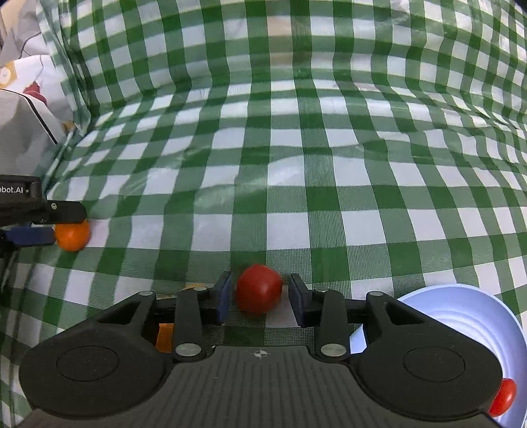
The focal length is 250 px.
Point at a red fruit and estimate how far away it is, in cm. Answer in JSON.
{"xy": [259, 291], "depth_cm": 15.2}
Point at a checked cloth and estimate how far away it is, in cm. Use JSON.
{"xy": [348, 146], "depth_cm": 23.5}
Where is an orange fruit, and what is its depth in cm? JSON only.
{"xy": [72, 236], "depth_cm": 18.0}
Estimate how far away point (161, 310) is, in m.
0.09
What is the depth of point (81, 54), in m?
0.26
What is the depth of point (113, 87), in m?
0.32
